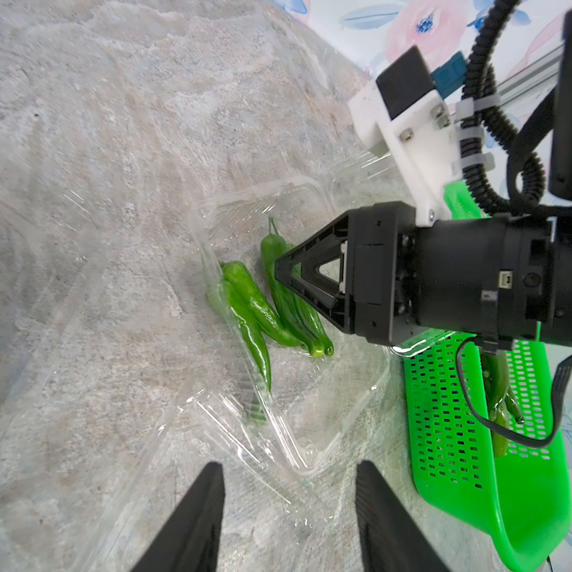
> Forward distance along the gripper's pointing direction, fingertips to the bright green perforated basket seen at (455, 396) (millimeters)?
177 mm ahead.
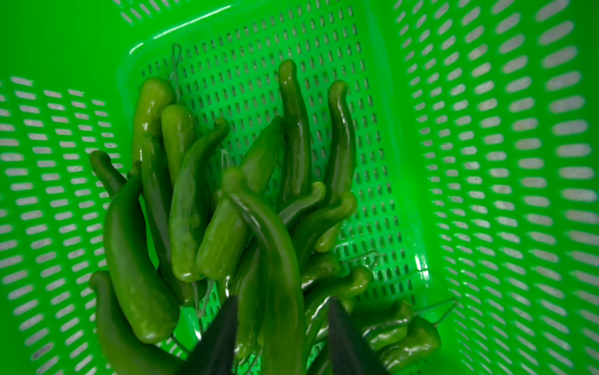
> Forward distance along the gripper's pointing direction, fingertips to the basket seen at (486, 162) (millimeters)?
31 mm ahead.
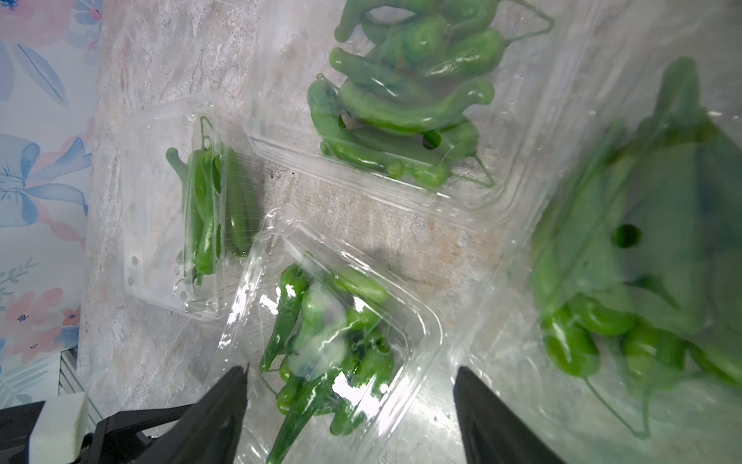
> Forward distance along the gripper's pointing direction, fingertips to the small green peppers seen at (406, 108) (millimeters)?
98 mm ahead.
